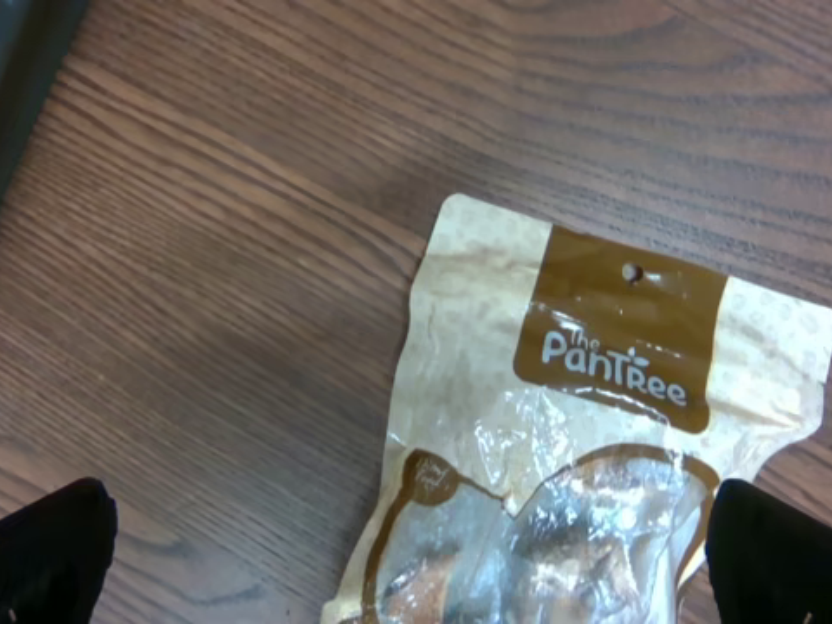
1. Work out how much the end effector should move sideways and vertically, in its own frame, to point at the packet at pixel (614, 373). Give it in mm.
right: 75, then down: 33
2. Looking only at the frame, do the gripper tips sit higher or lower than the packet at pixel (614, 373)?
lower
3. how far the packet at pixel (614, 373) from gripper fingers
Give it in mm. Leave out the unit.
127
